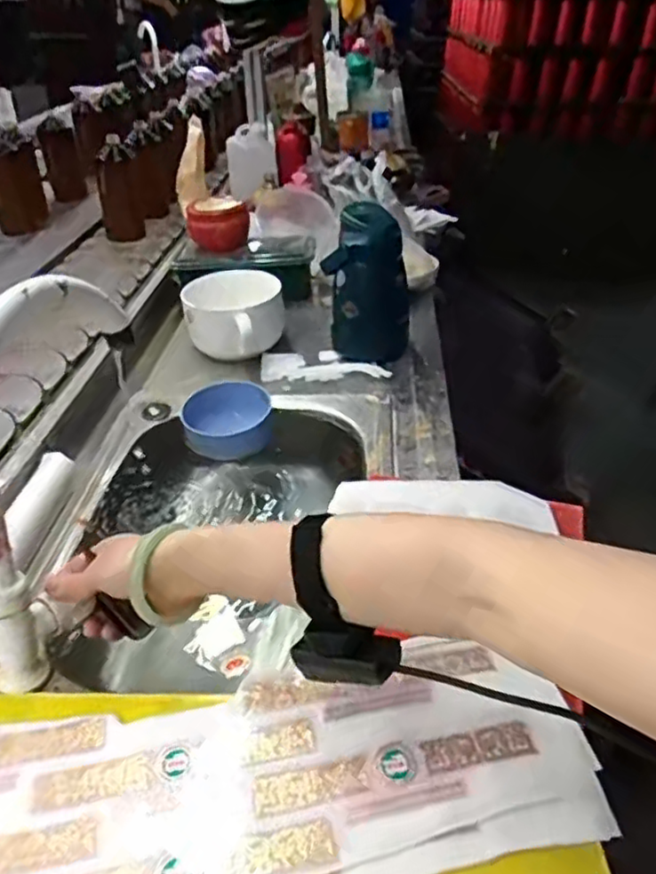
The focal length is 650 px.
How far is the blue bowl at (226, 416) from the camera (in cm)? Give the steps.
Endpoints: (181, 421), (269, 421)
Physical size ≈ 11.1 cm
Size in the image = 269 - 181 = 88 px
Distance = focal length * physical size / size in the image = 650 * 11.1 / 88 = 82.0 cm
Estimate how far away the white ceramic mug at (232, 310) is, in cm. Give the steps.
Endpoints: (183, 315), (285, 315)
Physical size ≈ 14.9 cm
Size in the image = 285 - 183 = 102 px
Distance = focal length * physical size / size in the image = 650 * 14.9 / 102 = 95.0 cm
